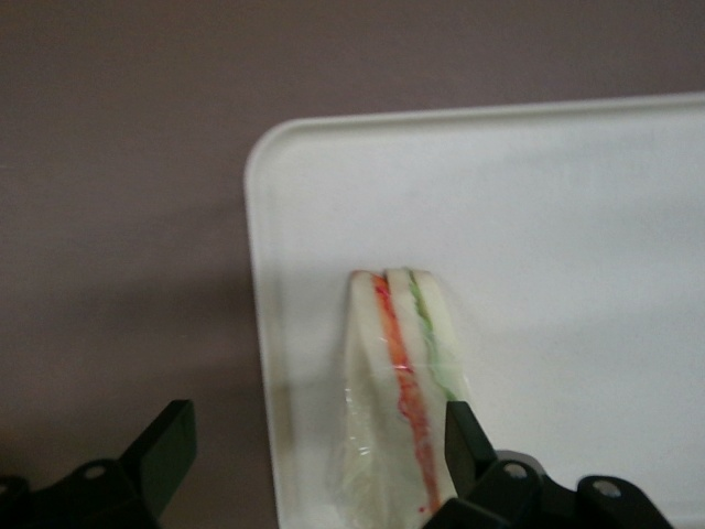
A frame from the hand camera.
Work out how far the surface at [137, 366] is from the camera's viewpoint. (Unit: cm) Tell me briefly.
=> I'd estimate 25.8 centimeters.
is the tray at [573, 277] more distant from the lens than the sandwich at [397, 365]
=> Yep
Give me the range from the camera to the surface at [6, 198]. (Unit: cm) Tell me briefly.
=> It's 24.6 centimeters away.
